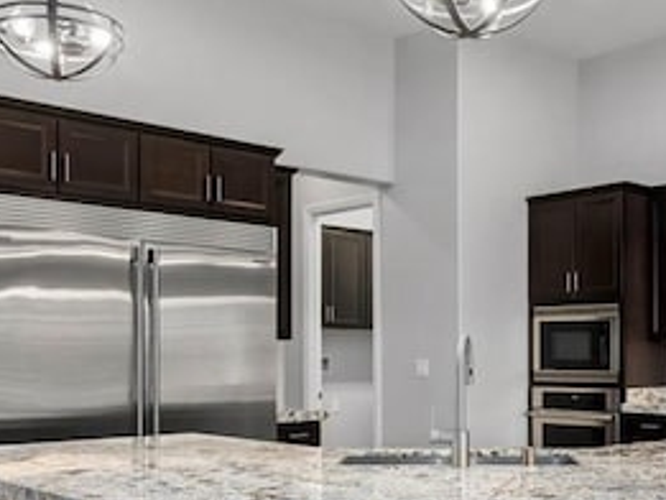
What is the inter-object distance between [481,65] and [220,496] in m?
5.14

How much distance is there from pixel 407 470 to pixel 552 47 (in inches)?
209

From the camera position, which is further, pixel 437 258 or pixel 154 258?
pixel 437 258

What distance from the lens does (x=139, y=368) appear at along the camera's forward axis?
4970mm

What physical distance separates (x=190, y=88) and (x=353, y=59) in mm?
1331

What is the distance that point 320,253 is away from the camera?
8189mm

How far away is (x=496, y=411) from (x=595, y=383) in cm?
75

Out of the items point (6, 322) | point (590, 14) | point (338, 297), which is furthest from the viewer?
point (338, 297)

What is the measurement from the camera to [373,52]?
6.97 meters

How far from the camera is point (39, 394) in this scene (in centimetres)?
466

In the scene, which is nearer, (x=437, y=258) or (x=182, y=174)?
(x=182, y=174)

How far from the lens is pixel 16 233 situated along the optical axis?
472 centimetres

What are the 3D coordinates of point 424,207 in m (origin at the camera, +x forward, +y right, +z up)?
(6.78, 0.66, 0.29)

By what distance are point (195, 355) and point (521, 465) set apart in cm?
287

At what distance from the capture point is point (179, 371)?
513 cm

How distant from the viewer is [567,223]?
6604 millimetres

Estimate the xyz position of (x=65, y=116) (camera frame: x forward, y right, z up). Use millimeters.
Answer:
(4942, -1269, 632)

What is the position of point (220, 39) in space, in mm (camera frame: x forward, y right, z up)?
(6215, -665, 1284)

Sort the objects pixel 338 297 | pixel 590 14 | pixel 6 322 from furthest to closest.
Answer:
pixel 338 297
pixel 590 14
pixel 6 322

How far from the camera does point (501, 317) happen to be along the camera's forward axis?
6787mm

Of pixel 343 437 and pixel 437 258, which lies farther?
pixel 343 437

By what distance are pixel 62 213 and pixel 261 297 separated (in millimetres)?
1185

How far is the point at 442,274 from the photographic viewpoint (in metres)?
6.67
